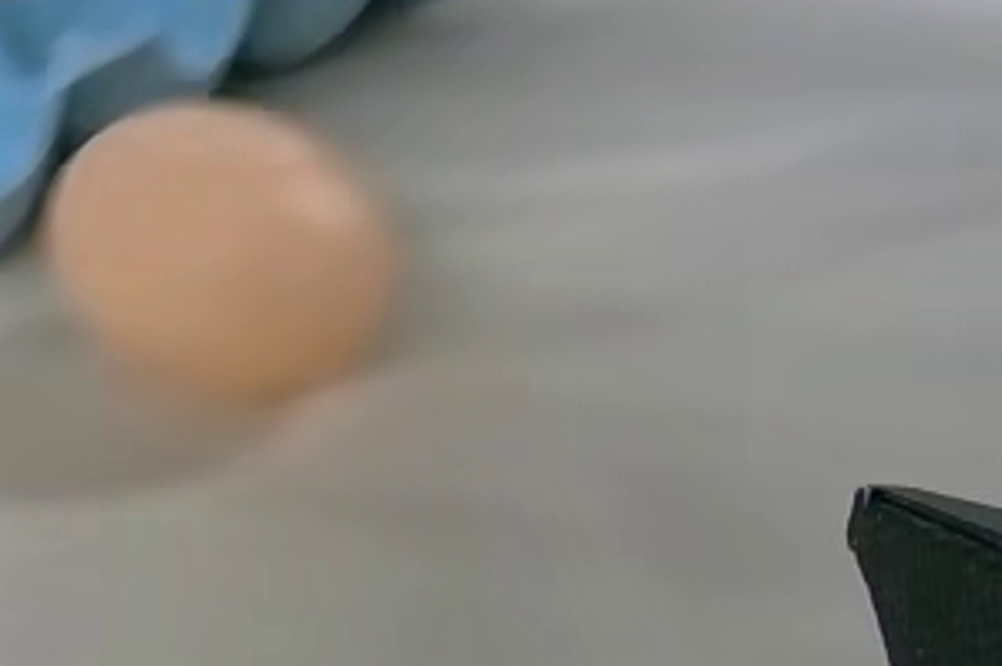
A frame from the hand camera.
will need to grip the egg @ column 223, row 250, how wide is it
Options: 2.5 cm | 5.0 cm
5.0 cm
Where along the depth axis is the egg @ column 223, row 250, counting from the camera?
Options: 17.9 cm | 70.9 cm | 141.2 cm | 35.6 cm
17.9 cm
